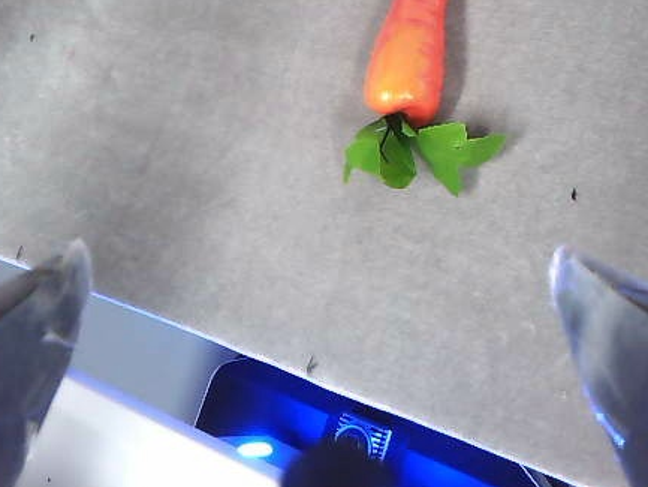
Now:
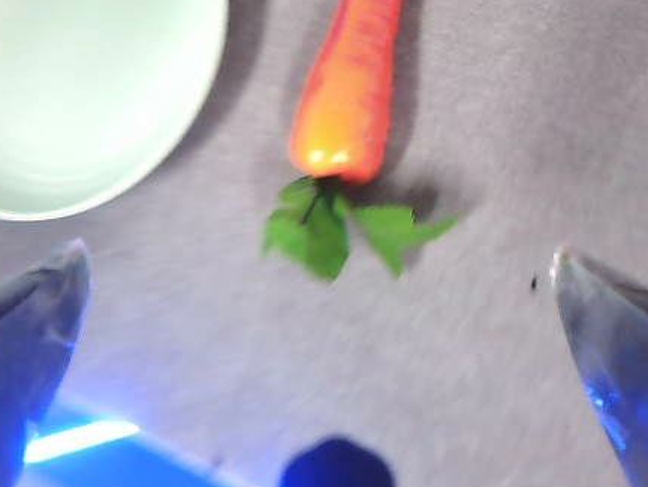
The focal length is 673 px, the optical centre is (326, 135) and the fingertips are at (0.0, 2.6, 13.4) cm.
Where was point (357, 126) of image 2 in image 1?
[417, 69]
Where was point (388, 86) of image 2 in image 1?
[441, 43]
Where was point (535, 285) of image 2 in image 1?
[574, 196]
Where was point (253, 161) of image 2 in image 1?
[332, 120]
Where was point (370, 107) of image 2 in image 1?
[427, 54]
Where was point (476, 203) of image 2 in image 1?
[521, 134]
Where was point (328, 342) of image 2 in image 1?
[402, 258]
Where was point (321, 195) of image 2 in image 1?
[390, 128]
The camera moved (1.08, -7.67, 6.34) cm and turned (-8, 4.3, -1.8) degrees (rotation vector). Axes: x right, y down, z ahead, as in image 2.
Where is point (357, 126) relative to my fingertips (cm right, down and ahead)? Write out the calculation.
In image 1: (417, 69)
Lens distortion: small
Without the rotation = (417, 69) rotated by (8, -4.3, 1.8) degrees = (371, -25)
Shift in y = -25 − 126 = -151 px
Pixels from centre = -25 − 135 = -160 px
Depth = (focal length × move down − pixels from centre × move ahead) / shift = (673 × (-7.67) − (-160) × 6.34) / (-151) = (-5161.91 − (-1014.4)) / (-151) = -4147.51 / (-151) = 27.5 cm
Right of the camera = (x − centre x) × depth / focal length = (357 − 326) × 27.5 / 673 = 1.3 cm
Down from the camera = (y − centre y) × depth / focal length = (126 − 135) × 27.5 / 673 = -0.4 cm
From the fingertips = (right, down, depth) − fingertips = (1.3, -0.4, 27.5) − (0.0, 2.6, 13.4) = (1.3, -3.0, 14.1) cm
If I closed now, would that point be between the fingertips? no
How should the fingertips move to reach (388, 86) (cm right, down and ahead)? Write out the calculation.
In image 1: (441, 43)
Lens distortion: small
Without the rotation = (441, 43) rotated by (8, -4.3, 1.8) degrees = (396, -51)
Shift in y = -51 − 86 = -137 px
Pixels from centre = -51 − 135 = -186 px
Depth = (focal length × move down − pixels from centre × move ahead) / shift = (673 × (-7.67) − (-186) × 6.34) / (-137) = (-5161.91 − (-1179.24)) / (-137) = -3982.67 / (-137) = 29.1 cm
Right of the camera = (x − centre x) × depth / focal length = (388 − 326) × 29.1 / 673 = 2.7 cm
Down from the camera = (y − centre y) × depth / focal length = (86 − 135) × 29.1 / 673 = -2.1 cm
From the fingertips = (right, down, depth) − fingertips = (2.7, -2.1, 29.1) − (0.0, 2.6, 13.4) = (2.7, -4.7, 15.7) cm
If I closed now, would that point be between the fingertips? no
